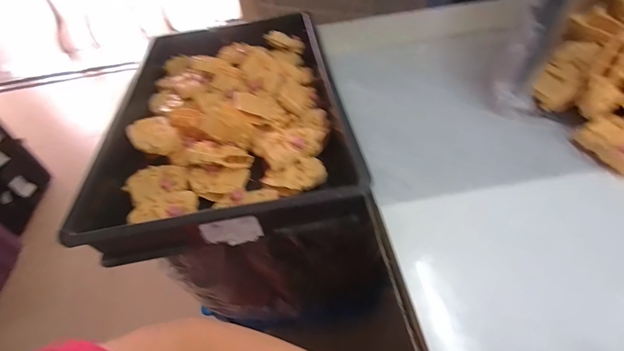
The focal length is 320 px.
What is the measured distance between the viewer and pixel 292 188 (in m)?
0.50

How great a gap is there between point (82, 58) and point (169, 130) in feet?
7.32

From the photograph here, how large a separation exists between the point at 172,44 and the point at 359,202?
618 millimetres

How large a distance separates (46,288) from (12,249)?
0.20 meters

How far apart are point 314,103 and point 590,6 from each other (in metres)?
0.46

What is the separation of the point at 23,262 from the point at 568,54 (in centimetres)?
170.5

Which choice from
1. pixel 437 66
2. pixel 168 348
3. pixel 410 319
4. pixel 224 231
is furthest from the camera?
pixel 437 66

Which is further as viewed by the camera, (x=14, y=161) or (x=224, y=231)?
(x=14, y=161)

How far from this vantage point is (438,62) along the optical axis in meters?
0.65

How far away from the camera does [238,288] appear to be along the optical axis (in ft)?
2.01

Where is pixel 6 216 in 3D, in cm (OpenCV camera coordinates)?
(-120.6, 16.3, 127.2)

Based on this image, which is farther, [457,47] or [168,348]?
[457,47]

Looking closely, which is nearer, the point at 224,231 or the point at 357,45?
the point at 224,231

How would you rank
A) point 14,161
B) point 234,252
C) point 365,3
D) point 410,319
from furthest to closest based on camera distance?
point 365,3 > point 14,161 > point 234,252 > point 410,319

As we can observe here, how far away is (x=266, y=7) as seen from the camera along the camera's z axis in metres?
1.86

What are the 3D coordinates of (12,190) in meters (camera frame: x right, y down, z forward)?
(-1.194, 0.061, 1.288)

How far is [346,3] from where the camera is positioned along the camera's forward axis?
1.71 m

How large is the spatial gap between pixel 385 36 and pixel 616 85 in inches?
16.23

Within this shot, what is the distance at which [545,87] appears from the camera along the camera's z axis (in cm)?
49.4

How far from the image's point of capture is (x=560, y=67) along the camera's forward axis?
490 mm

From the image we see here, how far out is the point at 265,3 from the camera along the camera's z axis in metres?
1.85

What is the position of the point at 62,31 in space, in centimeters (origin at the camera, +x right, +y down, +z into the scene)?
(-157.7, -91.1, 203.5)

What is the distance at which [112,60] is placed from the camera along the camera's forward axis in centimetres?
235.1
